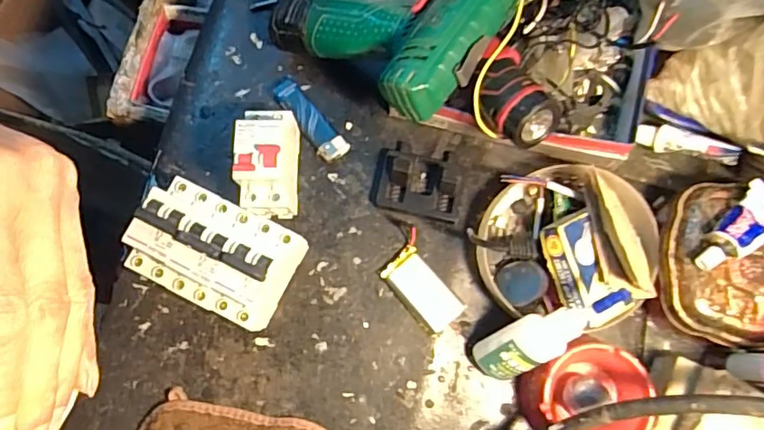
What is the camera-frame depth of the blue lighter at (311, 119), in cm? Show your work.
Opposite edges: (276, 83), (340, 157)
True size across the view ≈ 8.2 cm
Size in pixels = √((340 − 276)² + (157 − 83)²) = 98 px
Focal length ≈ 550 px
Depth = focal length × true size ÷ size in pixels = 550 × 8.2 ÷ 98 = 46.0 cm
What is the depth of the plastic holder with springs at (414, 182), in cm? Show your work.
Opposite edges: (373, 175), (458, 194)
True size across the view ≈ 7.0 cm
Size in pixels = √((458 − 373)² + (194 − 175)²) = 87 px
Depth = focal length × true size ÷ size in pixels = 550 × 7.0 ÷ 87 = 44.3 cm
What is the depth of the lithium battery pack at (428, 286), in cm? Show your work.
Opposite edges: (398, 252), (455, 319)
True size across the view ≈ 7.0 cm
Size in pixels = √((455 − 398)² + (319 − 252)²) = 88 px
Depth = focal length × true size ÷ size in pixels = 550 × 7.0 ÷ 88 = 43.8 cm
